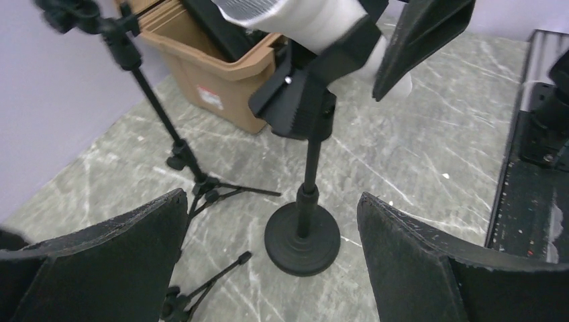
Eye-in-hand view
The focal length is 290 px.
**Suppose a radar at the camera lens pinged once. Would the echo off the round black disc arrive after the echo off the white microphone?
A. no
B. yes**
B.

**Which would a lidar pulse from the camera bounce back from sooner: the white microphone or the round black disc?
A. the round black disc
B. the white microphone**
B.

